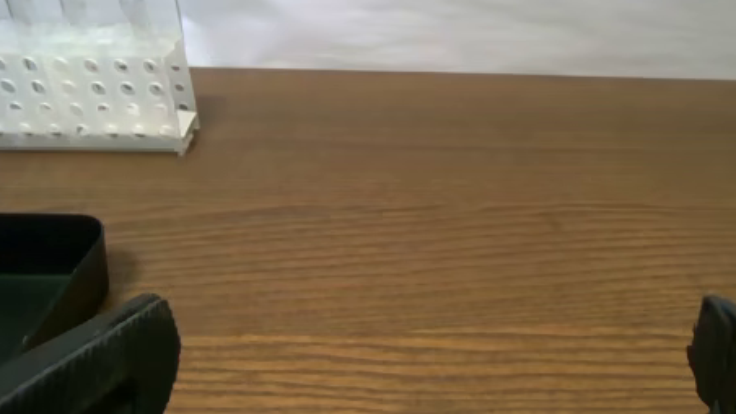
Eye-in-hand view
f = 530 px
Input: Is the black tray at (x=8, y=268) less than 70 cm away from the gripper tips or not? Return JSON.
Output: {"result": true}
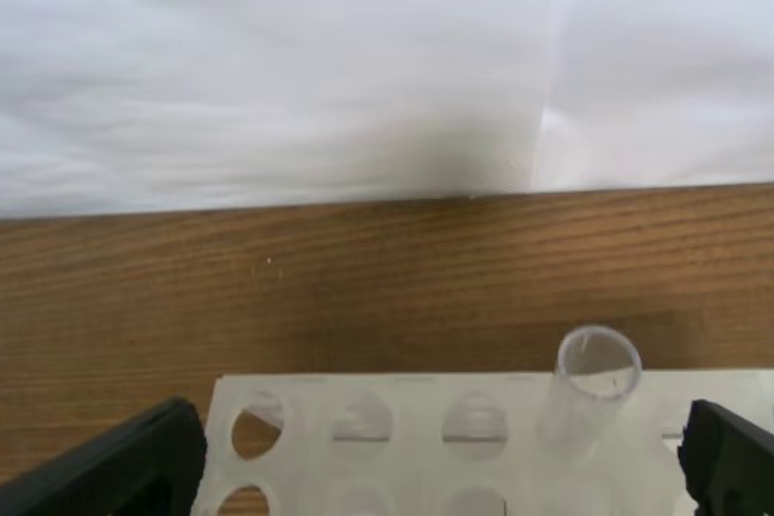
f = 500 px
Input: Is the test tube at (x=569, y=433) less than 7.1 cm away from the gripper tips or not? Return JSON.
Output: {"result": true}
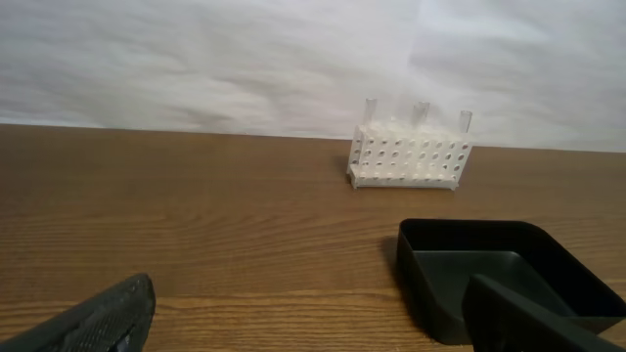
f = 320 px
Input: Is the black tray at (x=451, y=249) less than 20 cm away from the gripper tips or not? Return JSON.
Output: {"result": false}
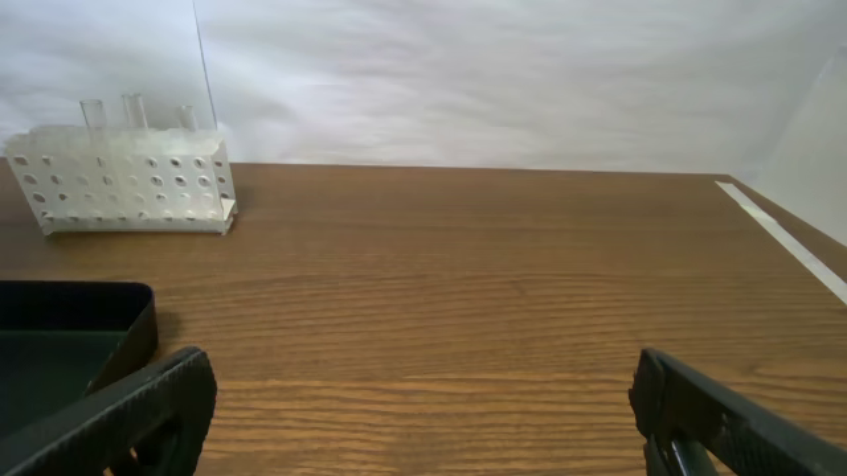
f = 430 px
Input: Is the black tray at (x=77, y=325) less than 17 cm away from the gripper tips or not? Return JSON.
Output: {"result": false}
